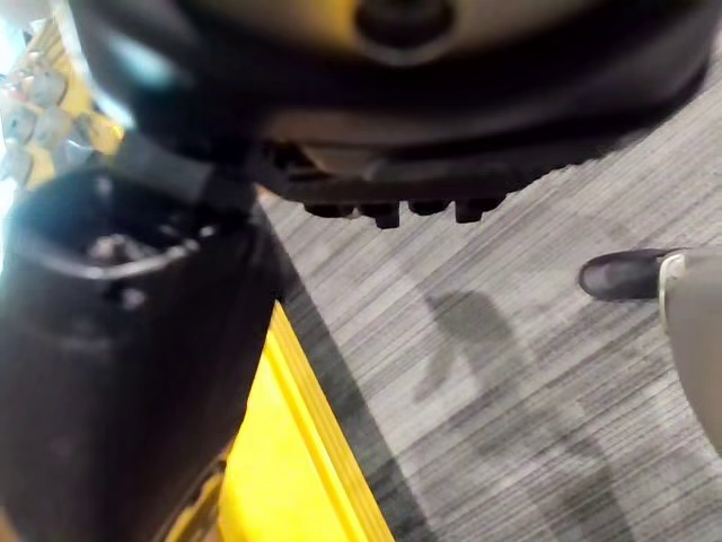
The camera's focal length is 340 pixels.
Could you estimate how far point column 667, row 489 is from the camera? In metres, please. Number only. 0.479
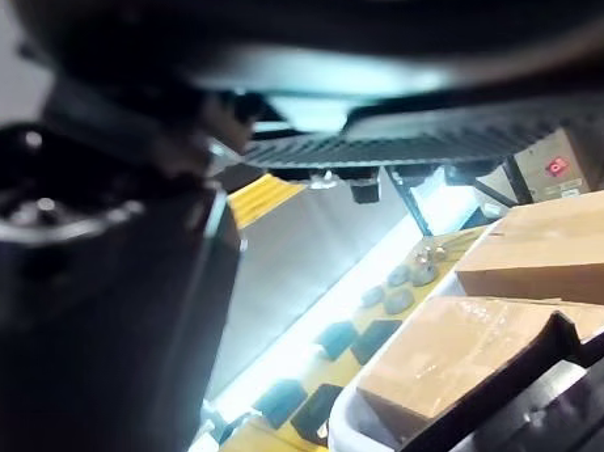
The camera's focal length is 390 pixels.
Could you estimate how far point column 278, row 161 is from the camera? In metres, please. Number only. 0.085
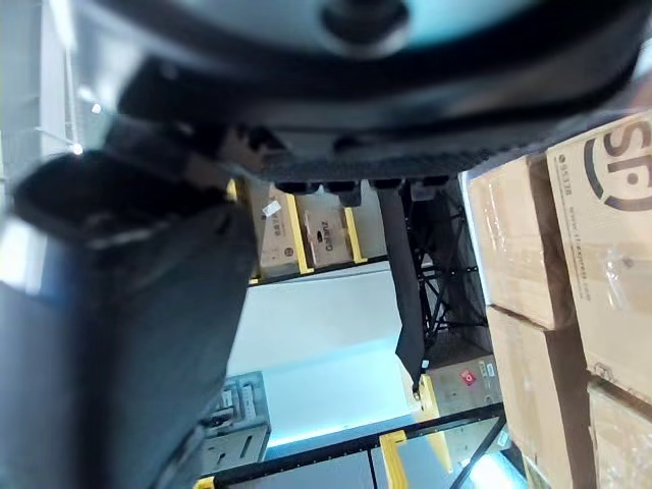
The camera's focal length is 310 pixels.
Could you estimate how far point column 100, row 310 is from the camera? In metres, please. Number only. 0.043
